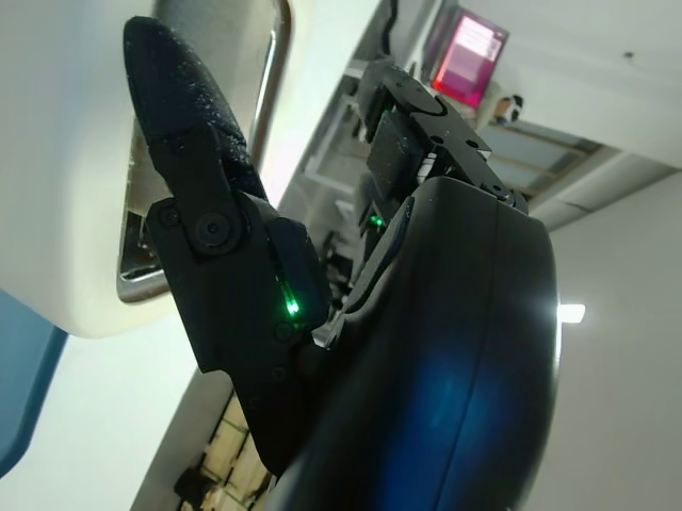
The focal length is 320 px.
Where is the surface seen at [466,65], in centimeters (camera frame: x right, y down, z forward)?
(66.8, -90.6, 156.3)

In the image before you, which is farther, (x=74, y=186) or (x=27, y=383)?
(x=27, y=383)

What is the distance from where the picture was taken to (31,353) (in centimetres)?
28.6

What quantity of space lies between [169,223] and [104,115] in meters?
0.07

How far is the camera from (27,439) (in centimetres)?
31.3

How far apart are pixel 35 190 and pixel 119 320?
65 mm

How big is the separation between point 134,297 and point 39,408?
295 millimetres

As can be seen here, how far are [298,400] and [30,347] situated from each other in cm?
34.7

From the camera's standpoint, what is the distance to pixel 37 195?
0.11m

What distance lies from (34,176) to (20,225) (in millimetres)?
25

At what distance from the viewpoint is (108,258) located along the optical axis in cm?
12.8

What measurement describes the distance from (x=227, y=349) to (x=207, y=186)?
0.117ft

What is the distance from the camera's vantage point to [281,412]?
0.222ft

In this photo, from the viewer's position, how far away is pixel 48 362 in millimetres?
306

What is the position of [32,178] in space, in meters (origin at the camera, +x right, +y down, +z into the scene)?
(-0.106, -0.025, 0.112)

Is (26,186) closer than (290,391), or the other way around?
(290,391)

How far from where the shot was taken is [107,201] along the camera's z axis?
4.65 inches

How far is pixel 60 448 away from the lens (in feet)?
1.17

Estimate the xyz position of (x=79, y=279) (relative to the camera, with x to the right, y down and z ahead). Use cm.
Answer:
(-9.7, 1.1, 12.3)

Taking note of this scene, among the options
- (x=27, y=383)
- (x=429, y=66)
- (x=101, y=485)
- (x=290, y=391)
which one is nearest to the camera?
(x=290, y=391)

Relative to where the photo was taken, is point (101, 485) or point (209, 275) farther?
point (101, 485)

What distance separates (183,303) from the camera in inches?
2.72

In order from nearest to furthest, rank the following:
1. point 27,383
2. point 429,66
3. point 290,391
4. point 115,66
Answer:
point 290,391 → point 115,66 → point 27,383 → point 429,66
